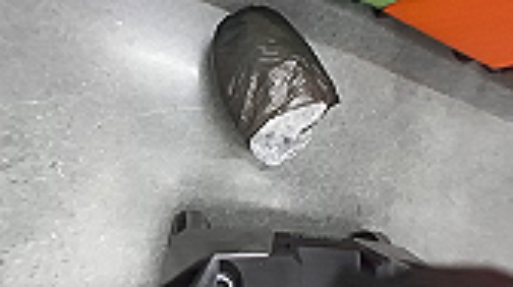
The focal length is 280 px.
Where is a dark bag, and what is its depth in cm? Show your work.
Pixel: (267, 77)
Opposite edges: (227, 105), (315, 55)
Apparent span = √((315 - 227)² + (105 - 55)²) = 101 px
True span ≈ 23.6 cm
Depth = focal length × true span / apparent span = 280 × 23.6 / 101 = 65.4 cm
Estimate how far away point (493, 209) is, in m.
1.256
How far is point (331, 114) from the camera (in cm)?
92.5
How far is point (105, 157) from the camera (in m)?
0.676
